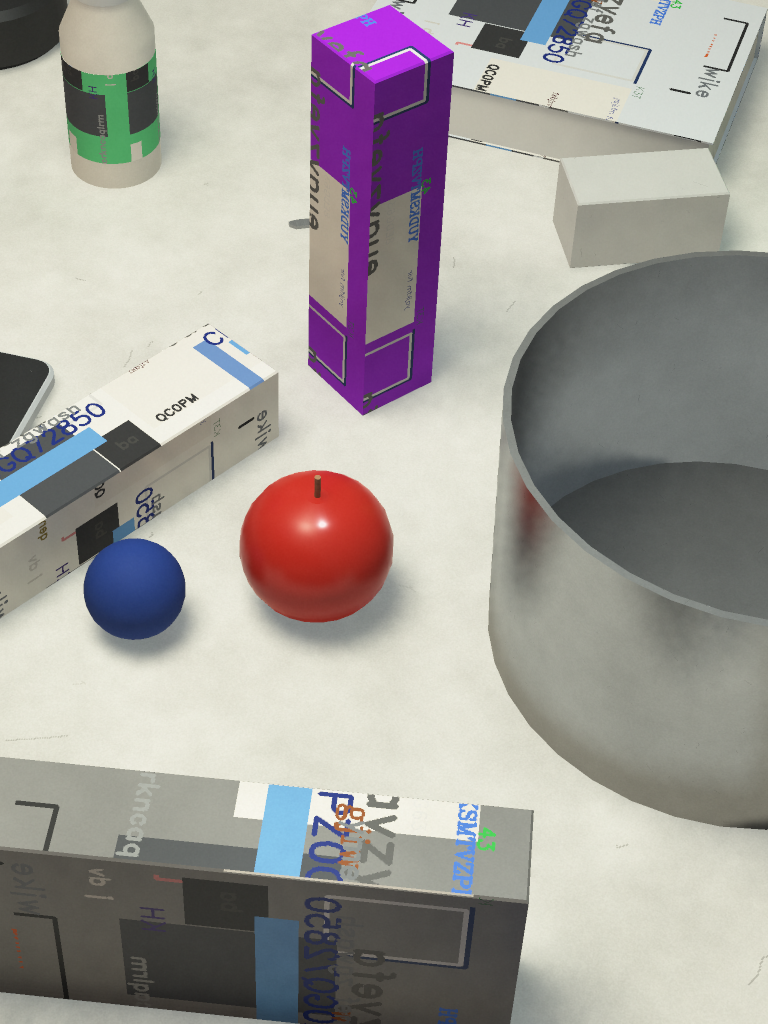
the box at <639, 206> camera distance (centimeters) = 94.2
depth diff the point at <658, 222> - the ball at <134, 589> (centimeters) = 19.0
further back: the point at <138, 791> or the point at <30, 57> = point at <30, 57>
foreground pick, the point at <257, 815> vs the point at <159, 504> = point at <257, 815>
